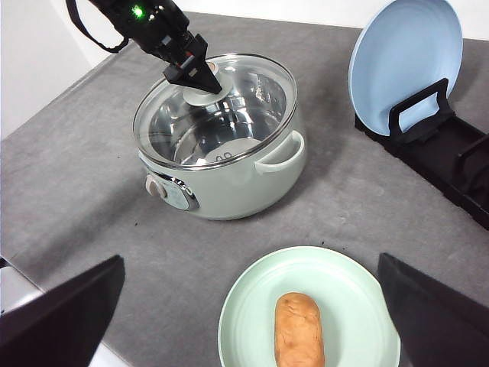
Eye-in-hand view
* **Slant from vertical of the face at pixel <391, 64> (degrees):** 22°
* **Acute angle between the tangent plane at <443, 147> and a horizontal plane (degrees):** 1°
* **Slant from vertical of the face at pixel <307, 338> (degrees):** 81°
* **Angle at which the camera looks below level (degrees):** 49°
